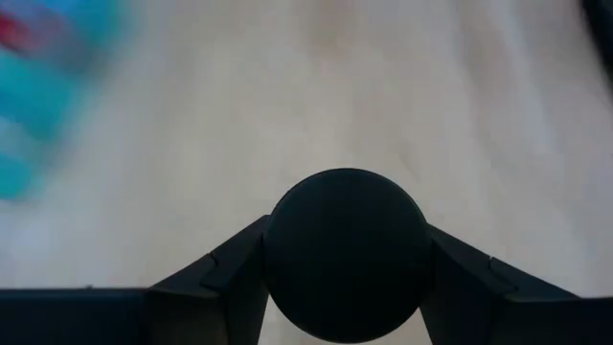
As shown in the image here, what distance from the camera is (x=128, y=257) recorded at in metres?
0.240

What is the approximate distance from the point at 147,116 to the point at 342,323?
283mm

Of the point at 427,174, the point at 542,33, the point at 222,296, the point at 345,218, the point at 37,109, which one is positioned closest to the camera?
the point at 222,296

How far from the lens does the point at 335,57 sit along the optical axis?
276 mm

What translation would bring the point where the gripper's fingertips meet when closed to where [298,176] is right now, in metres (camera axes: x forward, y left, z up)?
(0.129, 0.018, 0.018)

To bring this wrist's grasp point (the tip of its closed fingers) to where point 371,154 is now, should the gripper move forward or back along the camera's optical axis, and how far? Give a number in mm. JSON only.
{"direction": "forward", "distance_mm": 125}

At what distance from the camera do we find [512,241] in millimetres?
195

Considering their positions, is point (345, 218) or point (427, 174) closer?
point (345, 218)

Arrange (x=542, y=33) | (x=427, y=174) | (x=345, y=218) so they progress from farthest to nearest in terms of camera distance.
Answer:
(x=542, y=33)
(x=427, y=174)
(x=345, y=218)

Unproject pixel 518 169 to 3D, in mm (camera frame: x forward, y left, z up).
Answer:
(211, -144, 4)

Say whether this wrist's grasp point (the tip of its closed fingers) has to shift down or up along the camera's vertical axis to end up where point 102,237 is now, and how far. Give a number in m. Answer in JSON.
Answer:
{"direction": "down", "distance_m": 0.031}

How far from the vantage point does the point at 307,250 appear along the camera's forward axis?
0.268 feet

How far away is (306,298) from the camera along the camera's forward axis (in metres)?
0.080

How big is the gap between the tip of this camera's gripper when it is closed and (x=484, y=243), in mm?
137

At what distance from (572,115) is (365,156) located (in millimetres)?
148

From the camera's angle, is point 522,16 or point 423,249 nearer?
point 423,249

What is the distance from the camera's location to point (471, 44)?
25.5 cm

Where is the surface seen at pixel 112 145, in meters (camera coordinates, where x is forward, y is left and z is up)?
(0.286, 0.183, 0.028)

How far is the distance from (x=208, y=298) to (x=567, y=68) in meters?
0.296

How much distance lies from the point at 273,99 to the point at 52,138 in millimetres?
216

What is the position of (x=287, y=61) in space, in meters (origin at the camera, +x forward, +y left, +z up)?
(0.284, 0.020, 0.105)

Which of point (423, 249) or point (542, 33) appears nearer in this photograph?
point (423, 249)

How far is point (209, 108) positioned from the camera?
28.1cm

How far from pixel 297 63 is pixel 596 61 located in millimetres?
232

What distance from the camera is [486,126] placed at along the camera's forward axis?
0.226 meters

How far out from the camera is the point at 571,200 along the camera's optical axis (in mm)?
198

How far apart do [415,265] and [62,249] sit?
0.291m
